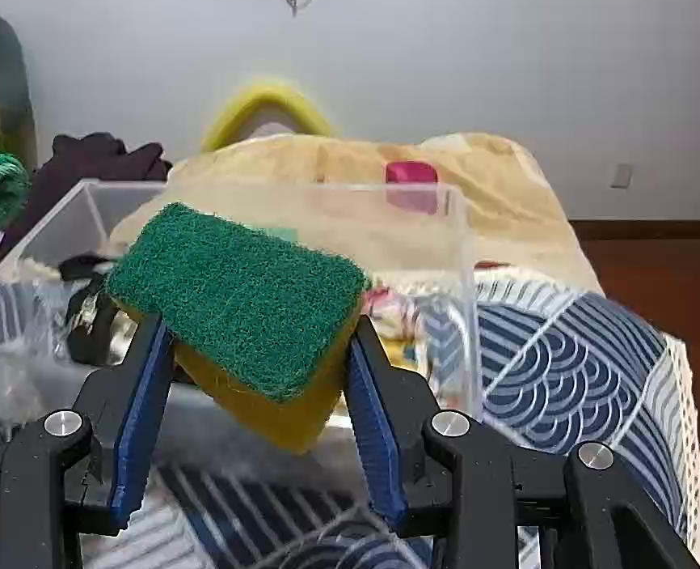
depth reading for pixel <323, 345>: 10 centimeters
less depth (pixel <204, 339> vs pixel <542, 265>): pixel <204, 339>
pixel <112, 160> vs pixel <209, 23> farther: pixel <209, 23>
